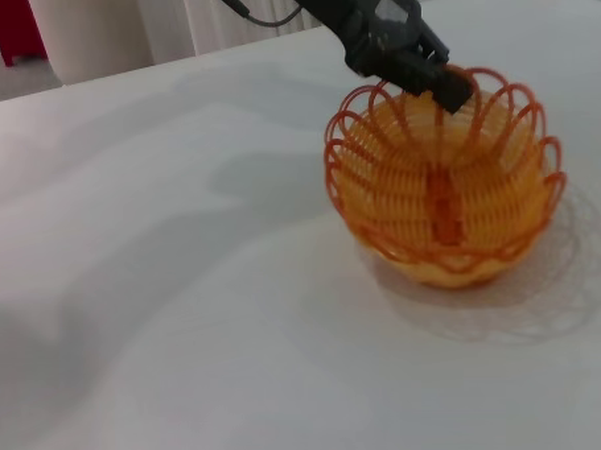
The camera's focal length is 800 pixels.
Please compute the straight-line distance between the beige planter seen at column 87, row 13 and pixel column 114, row 98. Measure in mm.
=> ~1315 millimetres
Please estimate how far pixel column 531, row 389 lies from pixel column 95, row 192. Measure in mm.
=> ~345 millimetres
Estimate the distance from the camera to the beige planter seen at column 87, row 13. Measure in mm.
=> ~1932 millimetres
